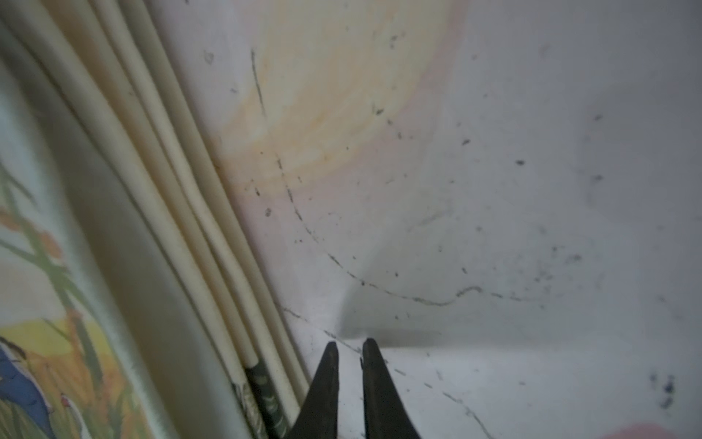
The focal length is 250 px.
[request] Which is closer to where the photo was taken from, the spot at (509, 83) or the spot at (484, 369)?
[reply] spot at (509, 83)
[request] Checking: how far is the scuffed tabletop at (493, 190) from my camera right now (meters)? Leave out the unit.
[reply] 0.074
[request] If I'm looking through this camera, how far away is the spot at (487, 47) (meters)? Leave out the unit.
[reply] 0.064
